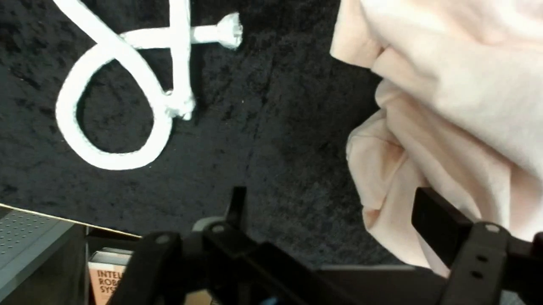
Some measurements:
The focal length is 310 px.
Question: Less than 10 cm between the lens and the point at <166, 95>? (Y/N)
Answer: N

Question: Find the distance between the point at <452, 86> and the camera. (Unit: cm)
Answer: ~15.8 cm

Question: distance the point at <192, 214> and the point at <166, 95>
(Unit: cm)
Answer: ~11.5 cm

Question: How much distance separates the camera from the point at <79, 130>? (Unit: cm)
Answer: ~25.8 cm

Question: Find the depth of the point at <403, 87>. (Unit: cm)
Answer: ~17.6 cm

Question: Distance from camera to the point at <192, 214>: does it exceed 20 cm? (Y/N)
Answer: Y

